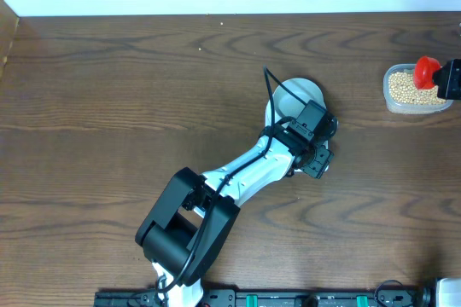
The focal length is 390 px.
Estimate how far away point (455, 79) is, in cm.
63.7
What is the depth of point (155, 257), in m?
0.487
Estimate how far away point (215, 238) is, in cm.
45.8
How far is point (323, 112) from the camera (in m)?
0.685
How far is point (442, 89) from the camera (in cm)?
64.5
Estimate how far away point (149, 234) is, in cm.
48.4
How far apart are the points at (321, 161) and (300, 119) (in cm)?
14.2
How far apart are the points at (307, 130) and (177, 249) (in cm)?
32.2
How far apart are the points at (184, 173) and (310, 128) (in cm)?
28.1
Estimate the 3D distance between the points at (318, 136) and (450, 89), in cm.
23.5
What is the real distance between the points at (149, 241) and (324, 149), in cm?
42.8
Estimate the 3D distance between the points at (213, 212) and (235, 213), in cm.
2.5
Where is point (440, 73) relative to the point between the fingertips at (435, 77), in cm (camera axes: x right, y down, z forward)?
-0.2, -0.2, -2.3
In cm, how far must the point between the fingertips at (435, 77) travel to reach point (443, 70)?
3.5
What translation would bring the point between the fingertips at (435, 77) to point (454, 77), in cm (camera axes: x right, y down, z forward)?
-1.2, 2.0, -10.3
